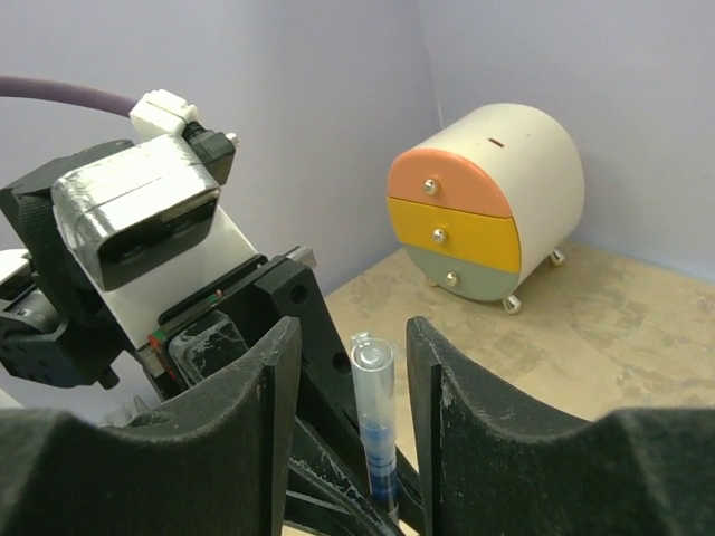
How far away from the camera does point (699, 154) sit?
58.6 centimetres

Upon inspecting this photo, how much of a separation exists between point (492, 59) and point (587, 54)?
0.170 metres

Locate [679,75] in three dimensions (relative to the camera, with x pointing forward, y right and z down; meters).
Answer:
(0.563, 0.378, -0.226)

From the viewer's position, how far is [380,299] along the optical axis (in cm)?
82.7

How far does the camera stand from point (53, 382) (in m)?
0.272

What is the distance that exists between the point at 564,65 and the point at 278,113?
1.418 feet

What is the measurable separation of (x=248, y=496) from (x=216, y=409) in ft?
0.049

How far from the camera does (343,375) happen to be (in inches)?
7.40

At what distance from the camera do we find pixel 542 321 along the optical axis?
2.192ft

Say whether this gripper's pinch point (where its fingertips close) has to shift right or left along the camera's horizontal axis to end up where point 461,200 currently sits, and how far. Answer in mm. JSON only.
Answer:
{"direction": "right", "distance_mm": 135}

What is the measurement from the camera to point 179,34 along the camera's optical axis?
66.8 centimetres

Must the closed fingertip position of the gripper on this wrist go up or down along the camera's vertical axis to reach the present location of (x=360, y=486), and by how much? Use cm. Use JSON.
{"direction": "down", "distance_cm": 6.0}

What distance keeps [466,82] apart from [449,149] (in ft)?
1.008

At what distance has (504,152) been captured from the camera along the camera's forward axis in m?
0.601

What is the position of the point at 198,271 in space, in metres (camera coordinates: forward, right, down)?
(0.179, -0.059, 0.002)

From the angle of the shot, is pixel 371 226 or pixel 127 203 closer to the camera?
pixel 127 203

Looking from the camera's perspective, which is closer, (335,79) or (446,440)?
(446,440)

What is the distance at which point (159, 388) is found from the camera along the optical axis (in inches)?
7.00

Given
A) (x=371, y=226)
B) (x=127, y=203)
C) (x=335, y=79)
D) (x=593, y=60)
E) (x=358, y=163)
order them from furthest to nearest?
(x=371, y=226) → (x=358, y=163) → (x=335, y=79) → (x=593, y=60) → (x=127, y=203)

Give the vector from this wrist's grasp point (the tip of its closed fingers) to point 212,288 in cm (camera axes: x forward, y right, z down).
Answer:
(3.1, -5.3, -1.0)

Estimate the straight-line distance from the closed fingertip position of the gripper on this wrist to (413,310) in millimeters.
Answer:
635

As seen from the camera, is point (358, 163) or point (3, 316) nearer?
point (3, 316)

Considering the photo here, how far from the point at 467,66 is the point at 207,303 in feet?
2.573

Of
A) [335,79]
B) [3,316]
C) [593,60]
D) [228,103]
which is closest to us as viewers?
[3,316]

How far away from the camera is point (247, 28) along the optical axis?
71.4cm

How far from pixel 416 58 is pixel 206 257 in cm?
81.4

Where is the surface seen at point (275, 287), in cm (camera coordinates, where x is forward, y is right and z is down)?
(17.5, -3.0, 0.7)
